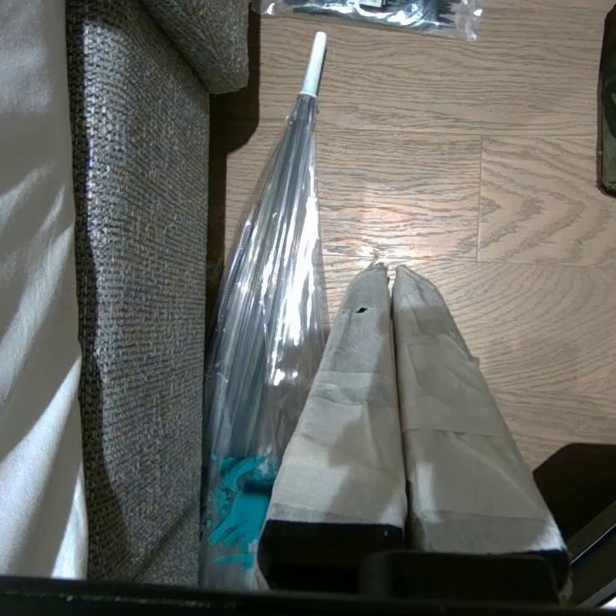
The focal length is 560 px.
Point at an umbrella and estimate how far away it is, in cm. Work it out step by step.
Pixel: (267, 336)
Opposite edges: (219, 301), (321, 320)
Span in the image = sqrt((321 - 219)^2 + (320 - 301)^2) = 104 px
Physical span ≈ 10.3 cm
Depth = focal length * physical span / span in the image = 560 * 10.3 / 104 = 55.5 cm
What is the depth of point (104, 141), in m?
0.274
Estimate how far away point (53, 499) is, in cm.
23.2
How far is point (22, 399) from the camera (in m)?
0.211
